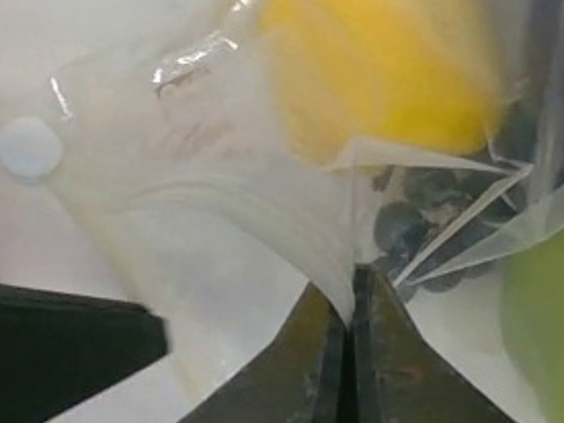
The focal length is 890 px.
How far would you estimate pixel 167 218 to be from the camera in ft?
1.173

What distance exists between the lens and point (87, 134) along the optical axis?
37.1cm

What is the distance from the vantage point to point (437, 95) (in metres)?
0.277

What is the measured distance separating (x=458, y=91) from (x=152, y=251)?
5.73 inches

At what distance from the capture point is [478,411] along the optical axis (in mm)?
85

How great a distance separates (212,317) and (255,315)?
0.018 metres

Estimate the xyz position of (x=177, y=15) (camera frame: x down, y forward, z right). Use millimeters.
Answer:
(-81, 364, -43)

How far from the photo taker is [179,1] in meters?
0.364

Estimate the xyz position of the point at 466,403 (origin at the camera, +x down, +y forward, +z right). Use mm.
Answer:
(19, 88, 18)

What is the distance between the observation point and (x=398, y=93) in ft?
0.913

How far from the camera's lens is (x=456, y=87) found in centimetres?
27.7

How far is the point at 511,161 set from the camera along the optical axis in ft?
0.894

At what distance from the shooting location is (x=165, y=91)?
14.06 inches

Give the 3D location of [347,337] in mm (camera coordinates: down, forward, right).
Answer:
(15, 109, 8)
